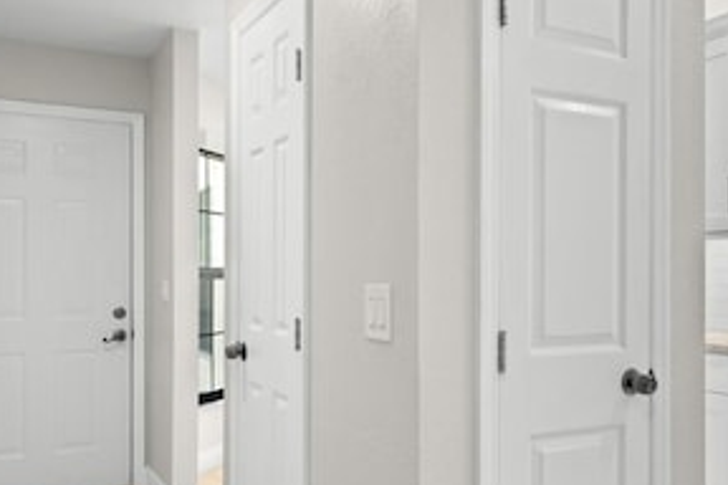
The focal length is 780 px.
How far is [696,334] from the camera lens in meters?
2.10

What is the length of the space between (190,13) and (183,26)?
227mm

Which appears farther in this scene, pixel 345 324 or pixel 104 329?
pixel 104 329

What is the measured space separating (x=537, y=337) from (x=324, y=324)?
2.07 feet

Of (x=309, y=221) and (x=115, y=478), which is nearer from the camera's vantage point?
(x=309, y=221)

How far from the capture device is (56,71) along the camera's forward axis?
449cm

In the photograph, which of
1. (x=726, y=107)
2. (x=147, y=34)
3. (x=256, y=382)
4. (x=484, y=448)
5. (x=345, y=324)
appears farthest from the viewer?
(x=147, y=34)

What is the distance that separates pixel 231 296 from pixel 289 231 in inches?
24.8

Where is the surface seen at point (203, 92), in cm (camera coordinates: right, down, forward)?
(-102, -96, 514)

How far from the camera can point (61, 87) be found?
177 inches

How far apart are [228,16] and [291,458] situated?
5.73 ft

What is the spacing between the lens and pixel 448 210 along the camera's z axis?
1.75 m

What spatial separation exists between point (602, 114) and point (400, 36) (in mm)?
553

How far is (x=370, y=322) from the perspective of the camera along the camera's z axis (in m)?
1.90

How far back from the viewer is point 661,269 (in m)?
2.01

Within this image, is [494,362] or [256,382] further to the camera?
[256,382]

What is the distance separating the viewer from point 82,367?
177 inches

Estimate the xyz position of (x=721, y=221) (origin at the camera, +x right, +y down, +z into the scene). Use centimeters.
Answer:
(168, -10, 357)

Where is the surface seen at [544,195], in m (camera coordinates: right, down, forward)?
(0.43, -0.11, 1.85)

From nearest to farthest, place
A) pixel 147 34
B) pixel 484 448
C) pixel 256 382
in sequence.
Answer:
pixel 484 448 < pixel 256 382 < pixel 147 34

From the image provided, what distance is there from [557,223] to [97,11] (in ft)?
9.43

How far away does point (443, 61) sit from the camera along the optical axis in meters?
1.76

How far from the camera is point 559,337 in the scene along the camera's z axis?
186cm
